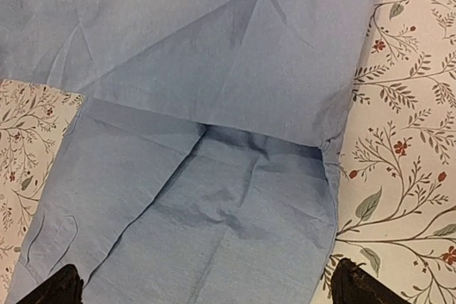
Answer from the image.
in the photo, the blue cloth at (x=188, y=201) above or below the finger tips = above
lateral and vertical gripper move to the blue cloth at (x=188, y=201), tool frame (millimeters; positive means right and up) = (-14, -88)
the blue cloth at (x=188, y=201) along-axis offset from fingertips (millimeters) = 155
